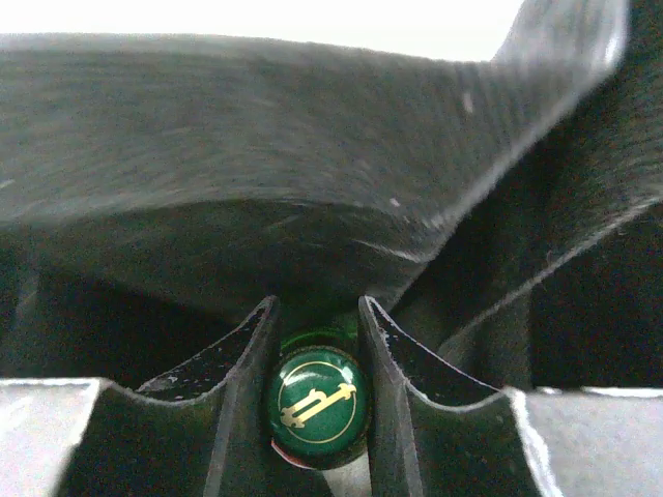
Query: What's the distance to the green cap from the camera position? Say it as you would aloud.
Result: Four inches
